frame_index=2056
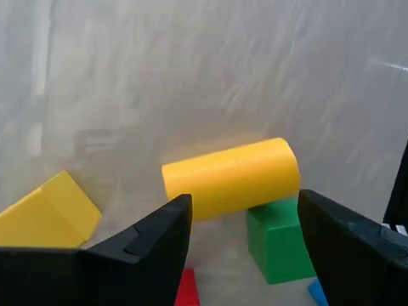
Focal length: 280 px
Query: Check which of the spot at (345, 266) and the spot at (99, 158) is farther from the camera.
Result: the spot at (99, 158)
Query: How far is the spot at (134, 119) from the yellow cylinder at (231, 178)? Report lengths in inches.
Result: 2.2 inches
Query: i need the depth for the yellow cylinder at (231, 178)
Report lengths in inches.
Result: 4.8 inches
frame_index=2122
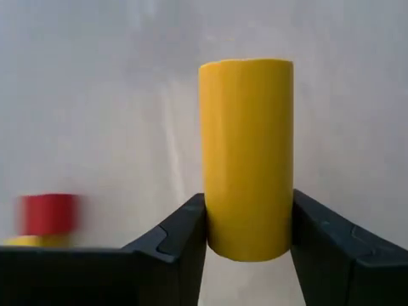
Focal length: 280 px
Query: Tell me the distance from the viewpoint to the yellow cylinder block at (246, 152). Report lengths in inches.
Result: 3.3 inches
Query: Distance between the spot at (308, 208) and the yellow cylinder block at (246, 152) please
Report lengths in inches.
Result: 1.0 inches
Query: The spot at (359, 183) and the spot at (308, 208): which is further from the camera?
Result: the spot at (359, 183)
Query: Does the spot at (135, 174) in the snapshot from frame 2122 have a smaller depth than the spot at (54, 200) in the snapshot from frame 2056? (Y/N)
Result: N
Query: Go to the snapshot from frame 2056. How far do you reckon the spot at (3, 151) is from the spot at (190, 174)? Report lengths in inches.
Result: 3.6 inches
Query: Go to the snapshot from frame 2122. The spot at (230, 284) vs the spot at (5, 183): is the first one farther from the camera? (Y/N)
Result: N
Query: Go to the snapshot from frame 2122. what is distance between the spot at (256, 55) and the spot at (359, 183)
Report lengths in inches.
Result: 4.8 inches
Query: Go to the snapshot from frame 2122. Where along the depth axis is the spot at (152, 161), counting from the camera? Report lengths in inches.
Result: 8.9 inches
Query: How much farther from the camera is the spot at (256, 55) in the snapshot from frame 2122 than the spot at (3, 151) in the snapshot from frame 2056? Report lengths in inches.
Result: 3.3 inches
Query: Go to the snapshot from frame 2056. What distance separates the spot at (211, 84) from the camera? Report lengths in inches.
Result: 5.5 inches
